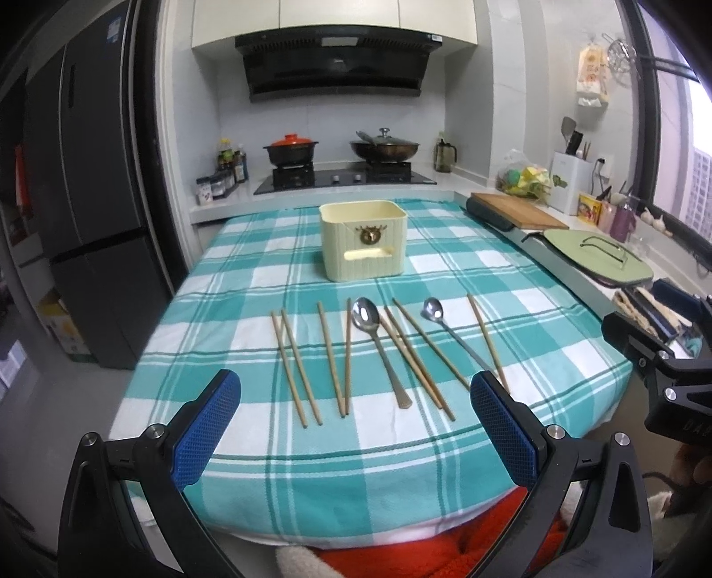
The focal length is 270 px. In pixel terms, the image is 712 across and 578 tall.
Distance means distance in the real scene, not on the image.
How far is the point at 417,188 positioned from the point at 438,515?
1.008m

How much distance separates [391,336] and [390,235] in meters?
0.198

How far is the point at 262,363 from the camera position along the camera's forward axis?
1.186ft

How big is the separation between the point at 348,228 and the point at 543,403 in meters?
0.415

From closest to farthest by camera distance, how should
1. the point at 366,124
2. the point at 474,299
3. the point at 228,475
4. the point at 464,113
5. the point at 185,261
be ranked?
the point at 228,475
the point at 474,299
the point at 185,261
the point at 464,113
the point at 366,124

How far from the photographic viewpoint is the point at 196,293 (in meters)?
0.510

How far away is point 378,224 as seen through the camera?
18.86 inches

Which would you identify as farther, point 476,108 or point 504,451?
point 476,108

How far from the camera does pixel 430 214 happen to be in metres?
0.871

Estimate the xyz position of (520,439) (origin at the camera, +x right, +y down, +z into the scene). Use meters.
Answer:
(0.052, 0.045, 0.065)

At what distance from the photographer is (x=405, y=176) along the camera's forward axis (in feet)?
3.704

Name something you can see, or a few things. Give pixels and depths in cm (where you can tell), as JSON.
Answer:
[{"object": "cream utensil box", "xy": [363, 240], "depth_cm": 49.1}, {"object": "red-lidded pot", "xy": [292, 149], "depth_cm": 101.1}, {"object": "green lid", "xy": [596, 260]}, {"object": "dark fridge", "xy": [89, 200]}, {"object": "wooden cutting board", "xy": [516, 211], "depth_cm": 69.9}, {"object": "teal checked tablecloth", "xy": [512, 276], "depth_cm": 54.0}]

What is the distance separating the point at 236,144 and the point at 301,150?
0.494 metres

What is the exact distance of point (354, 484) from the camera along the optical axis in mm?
222

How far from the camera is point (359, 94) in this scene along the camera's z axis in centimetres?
117.3

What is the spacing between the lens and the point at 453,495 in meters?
0.203

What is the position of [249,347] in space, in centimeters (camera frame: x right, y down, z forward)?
(-15.6, 7.9, 38.9)

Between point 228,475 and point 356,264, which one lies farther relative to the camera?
point 356,264
